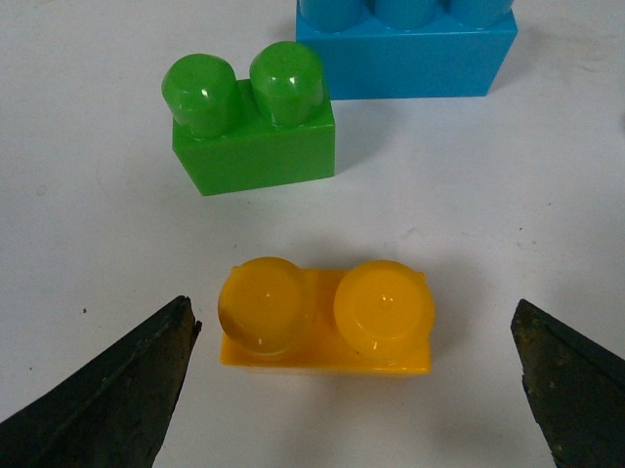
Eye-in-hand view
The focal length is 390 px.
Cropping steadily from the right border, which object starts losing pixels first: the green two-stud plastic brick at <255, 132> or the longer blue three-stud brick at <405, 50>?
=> the longer blue three-stud brick
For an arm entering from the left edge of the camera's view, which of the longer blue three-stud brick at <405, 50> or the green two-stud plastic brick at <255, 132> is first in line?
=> the green two-stud plastic brick
